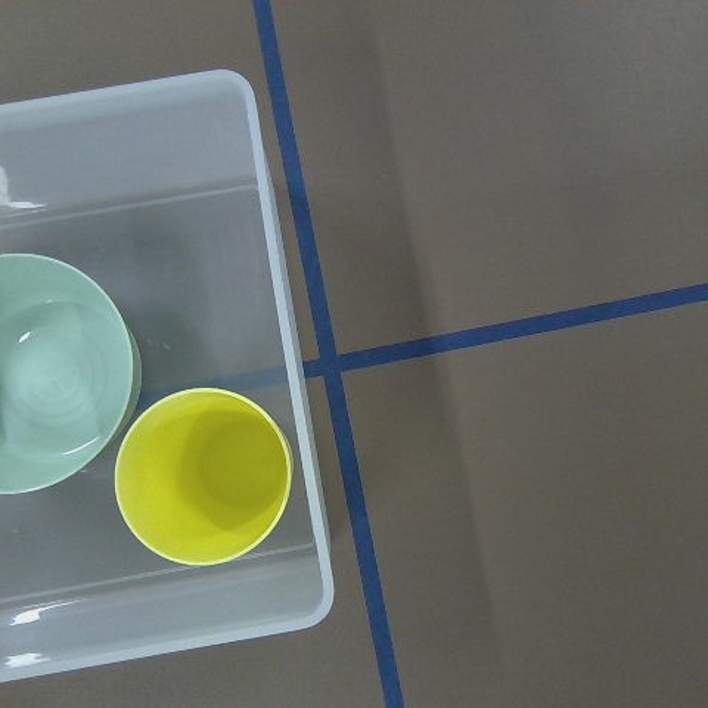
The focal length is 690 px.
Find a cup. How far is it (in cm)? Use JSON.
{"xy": [34, 350], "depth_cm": 38.8}
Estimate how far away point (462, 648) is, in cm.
38.0
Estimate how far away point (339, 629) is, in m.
0.379
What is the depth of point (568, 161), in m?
0.406
